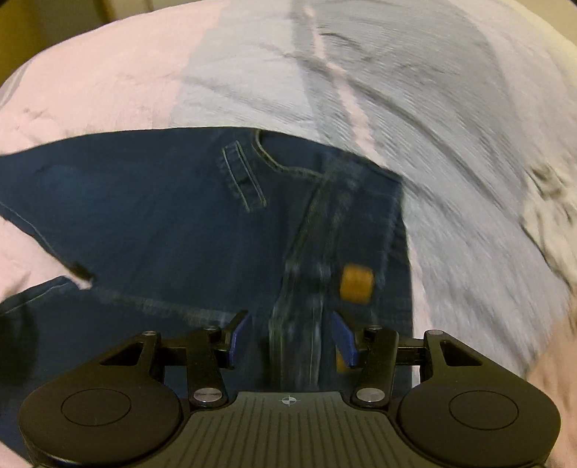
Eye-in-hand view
| the spot at (115,219) depth (from camera) | 236 mm |
| closest between the spot at (356,16) and the spot at (514,351) | the spot at (514,351) |
| the spot at (253,227) compared to the spot at (138,95), nearer | the spot at (253,227) |
| distance from camera to the spot at (495,273) | 221 mm |
| camera-to-spot at (220,175) distance | 255 mm |
